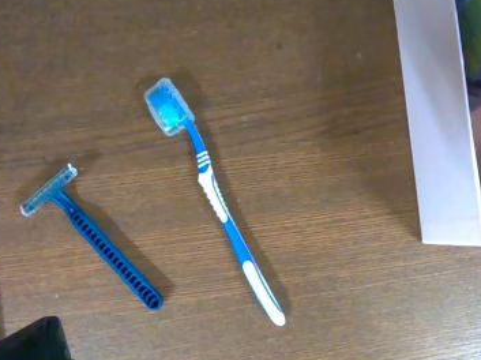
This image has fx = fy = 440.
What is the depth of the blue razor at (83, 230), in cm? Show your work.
Real size ≈ 11.1 cm
Opposite edges: (45, 186), (151, 310)
Size in the image = √((151 - 45)² + (310 - 186)²) = 163 px
Distance = focal length · real size / size in the image = 440 · 11.1 / 163 = 30.0 cm
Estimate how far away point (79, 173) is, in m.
0.313
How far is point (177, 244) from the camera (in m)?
0.310
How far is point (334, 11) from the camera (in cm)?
34.0
